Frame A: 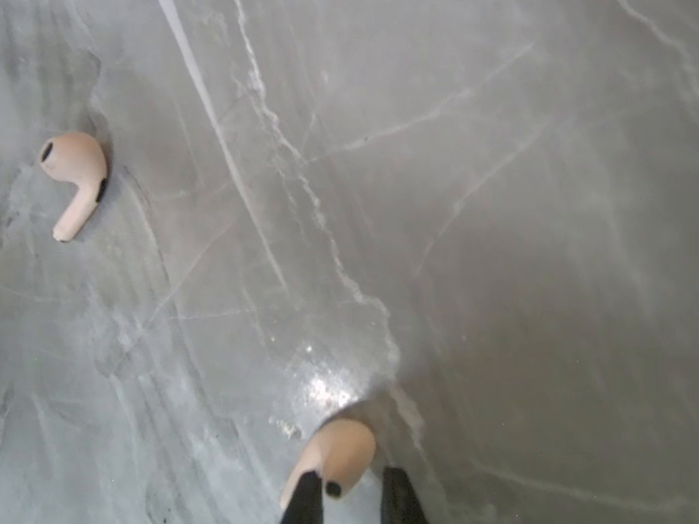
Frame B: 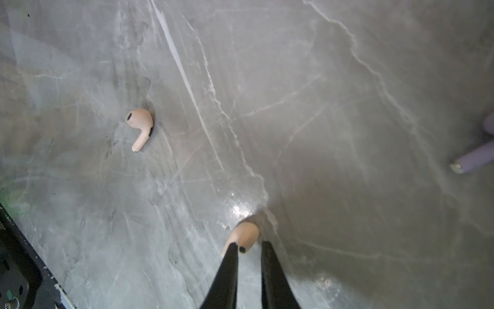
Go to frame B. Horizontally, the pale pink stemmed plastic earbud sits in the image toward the left.
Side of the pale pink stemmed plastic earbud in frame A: left.
